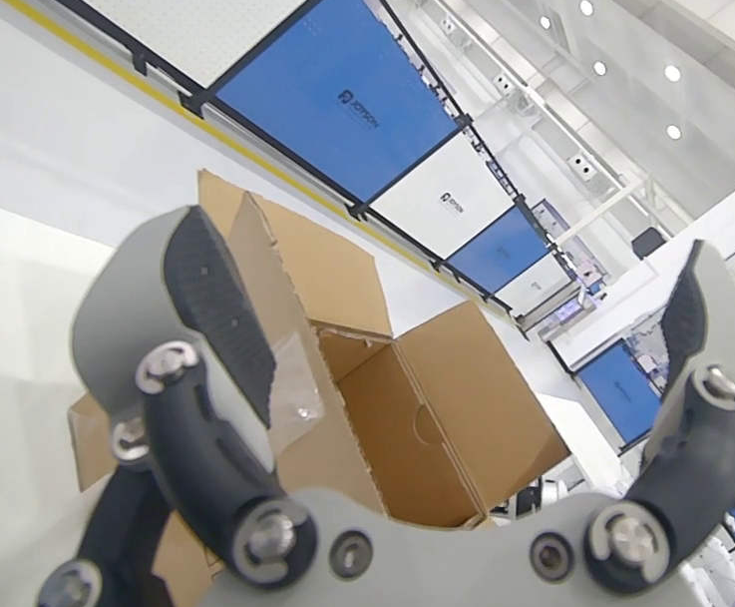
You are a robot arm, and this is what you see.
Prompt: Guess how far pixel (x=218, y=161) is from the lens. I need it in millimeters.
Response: It's roughly 2433 mm from the lens.

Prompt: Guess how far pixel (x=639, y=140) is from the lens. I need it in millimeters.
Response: It's roughly 6287 mm from the lens.

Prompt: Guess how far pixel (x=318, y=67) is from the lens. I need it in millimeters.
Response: It's roughly 2579 mm from the lens.

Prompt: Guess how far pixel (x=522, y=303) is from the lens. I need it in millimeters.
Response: It's roughly 6041 mm from the lens.

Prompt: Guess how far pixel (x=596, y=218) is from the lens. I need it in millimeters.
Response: It's roughly 6504 mm from the lens.

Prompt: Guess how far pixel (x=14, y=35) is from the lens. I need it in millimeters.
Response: It's roughly 1734 mm from the lens.

